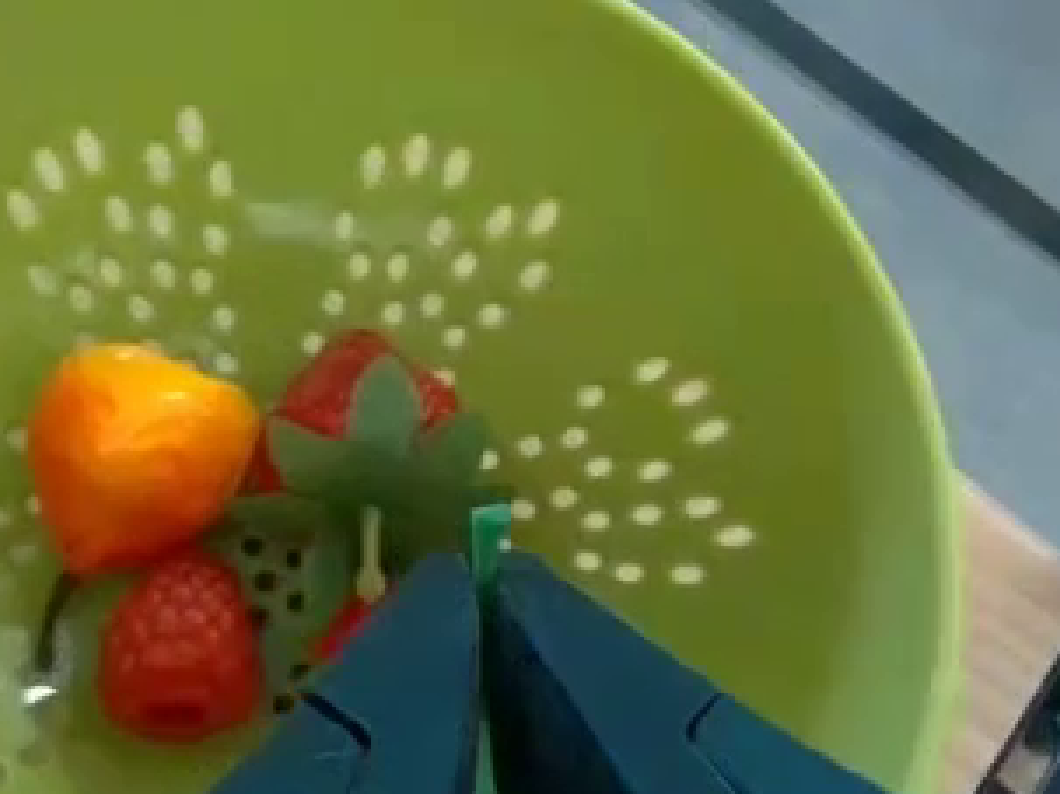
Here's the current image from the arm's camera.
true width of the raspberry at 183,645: 20 millimetres
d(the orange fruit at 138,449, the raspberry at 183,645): 27 millimetres
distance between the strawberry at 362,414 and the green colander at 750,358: 54 millimetres
